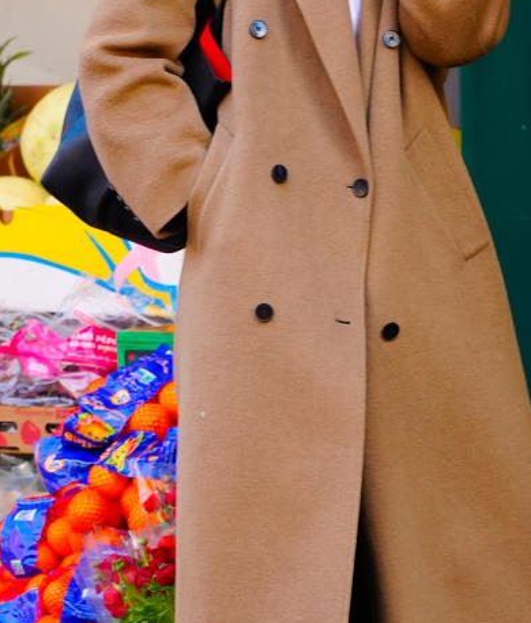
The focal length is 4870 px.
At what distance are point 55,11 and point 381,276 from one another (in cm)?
565

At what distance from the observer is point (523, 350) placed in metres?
9.70

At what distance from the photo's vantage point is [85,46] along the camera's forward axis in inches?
311

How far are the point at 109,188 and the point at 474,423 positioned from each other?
720 mm

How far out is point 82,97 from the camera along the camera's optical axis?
7958 mm

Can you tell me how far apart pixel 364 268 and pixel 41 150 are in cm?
454

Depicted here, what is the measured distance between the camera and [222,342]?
782 cm

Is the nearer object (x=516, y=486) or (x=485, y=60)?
(x=516, y=486)

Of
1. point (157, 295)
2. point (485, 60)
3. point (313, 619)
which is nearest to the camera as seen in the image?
point (313, 619)

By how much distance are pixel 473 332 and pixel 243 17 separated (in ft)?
2.18

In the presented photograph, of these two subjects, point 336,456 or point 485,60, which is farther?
point 485,60

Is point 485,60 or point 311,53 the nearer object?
point 311,53

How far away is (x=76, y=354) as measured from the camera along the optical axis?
35.8 ft

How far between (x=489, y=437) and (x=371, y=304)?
14.7 inches

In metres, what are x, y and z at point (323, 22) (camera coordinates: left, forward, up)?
(-0.09, 7.84, 0.47)

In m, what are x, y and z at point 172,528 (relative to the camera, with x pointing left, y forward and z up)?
(0.17, 9.00, -0.40)

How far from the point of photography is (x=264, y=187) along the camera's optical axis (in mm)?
7816

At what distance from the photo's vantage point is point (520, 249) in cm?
967

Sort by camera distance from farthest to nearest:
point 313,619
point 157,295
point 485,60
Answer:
point 157,295 → point 485,60 → point 313,619

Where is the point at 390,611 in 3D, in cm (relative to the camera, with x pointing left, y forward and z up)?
(-20, 788, -49)

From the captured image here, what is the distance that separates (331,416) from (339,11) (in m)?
0.66

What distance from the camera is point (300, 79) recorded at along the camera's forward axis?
790cm

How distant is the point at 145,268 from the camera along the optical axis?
450 inches
